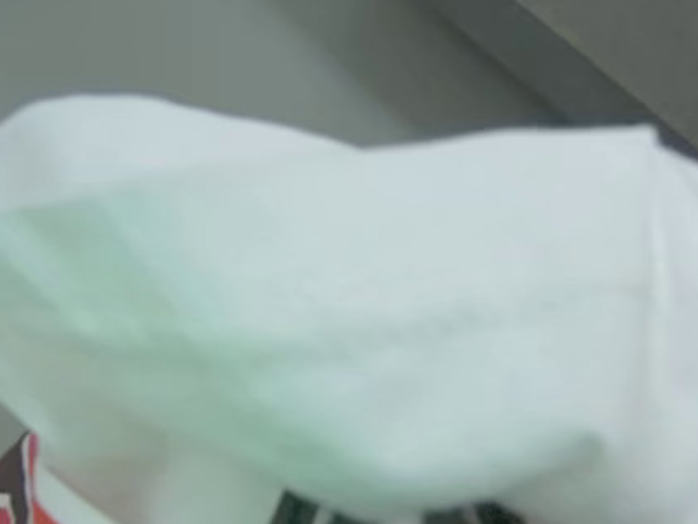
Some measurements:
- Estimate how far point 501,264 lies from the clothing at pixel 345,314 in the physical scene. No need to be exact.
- 14 millimeters
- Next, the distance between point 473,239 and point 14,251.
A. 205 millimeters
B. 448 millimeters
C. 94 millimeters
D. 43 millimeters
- D
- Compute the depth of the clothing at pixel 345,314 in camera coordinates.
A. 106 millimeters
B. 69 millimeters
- B
